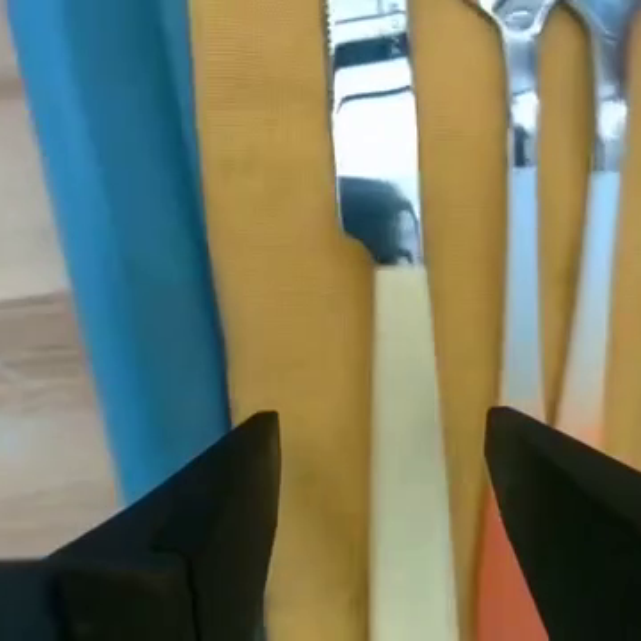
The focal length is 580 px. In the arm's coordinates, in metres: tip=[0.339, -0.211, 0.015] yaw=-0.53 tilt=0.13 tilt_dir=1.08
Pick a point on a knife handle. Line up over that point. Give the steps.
Knife handle: pixel (401, 517)
Where the gripper would land: (375, 413)
Gap right in the picture ≈ 0.005 m
Gap up in the picture ≈ -0.021 m
Picture right, in the arm's axes = (cos(yaw), sin(yaw)) = (cos(-0.53), sin(-0.53)) = (0.863, -0.506)
Picture up, in the arm's axes = (-sin(yaw), cos(yaw)) = (0.506, 0.863)
Move = gap right × picture right + gap up × picture up = 0.005 × (0.863, -0.506) + (-0.021) × (0.506, 0.863) = (-0.006, -0.021) m
Goal = tip + move = (0.339, -0.211) + (-0.006, -0.021) = (0.333, -0.232) m
Distance to move = √((-0.006)² + (-0.021)²) = 0.022 m
Lined up before moving (within 0.02 m)? 0.022 ≥ 0.02, so no
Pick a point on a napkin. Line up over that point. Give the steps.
Napkin: pixel (267, 212)
Where the gripper would land: (375, 413)
Gap right in the picture ≈ -0.021 m
Gap up in the picture ≈ 0.040 m
Picture right, in the arm's axes = (cos(yaw), sin(yaw)) = (cos(-0.53), sin(-0.53)) = (0.863, -0.506)
Picture up, in the arm's axes = (-sin(yaw), cos(yaw)) = (0.506, 0.863)
Move = gap right × picture right + gap up × picture up = -0.021 × (0.863, -0.506) + 0.040 × (0.506, 0.863) = (0.002, 0.045) m
Goal = tip + move = (0.339, -0.211) + (0.002, 0.045) = (0.341, -0.166) m
Distance to move = √(0.002² + 0.045²) = 0.045 m
Lined up before moving (within 0.02 m)? 0.045 ≥ 0.02, so no
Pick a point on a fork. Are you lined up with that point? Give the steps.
Fork: pixel (522, 162)
Where the gripper would land: (375, 413)
Gap right in the picture ≈ 0.029 m
Gap up in the picture ≈ 0.049 m
Picture right, in the arm's axes = (cos(yaw), sin(yaw)) = (cos(-0.53), sin(-0.53)) = (0.863, -0.506)
Picture up, in the arm's axes = (-sin(yaw), cos(yaw)) = (0.506, 0.863)
Move = gap right × picture right + gap up × picture up = 0.029 × (0.863, -0.506) + 0.049 × (0.506, 0.863) = (0.050, 0.028) m
Goal = tip + move = (0.339, -0.211) + (0.050, 0.028) = (0.389, -0.183) m
Distance to move = √(0.050² + 0.028²) = 0.057 m
Lined up (within 0.02 m)? 0.057 ≥ 0.02, so no
